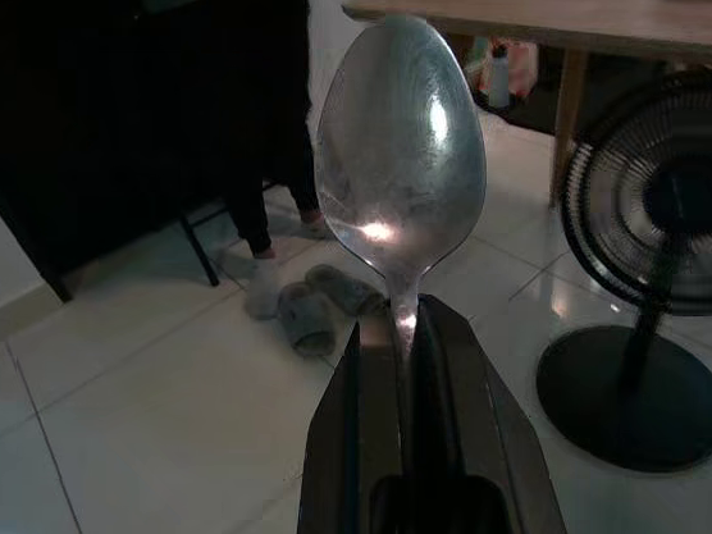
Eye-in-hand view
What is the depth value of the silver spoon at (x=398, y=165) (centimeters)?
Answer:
about 11.4cm
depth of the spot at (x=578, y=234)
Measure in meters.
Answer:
about 0.770m
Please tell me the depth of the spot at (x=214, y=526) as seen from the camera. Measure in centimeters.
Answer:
about 88.6cm
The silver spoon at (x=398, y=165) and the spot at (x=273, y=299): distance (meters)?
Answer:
about 1.180m
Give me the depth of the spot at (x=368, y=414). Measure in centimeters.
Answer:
about 7.2cm
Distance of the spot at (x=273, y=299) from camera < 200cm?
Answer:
yes
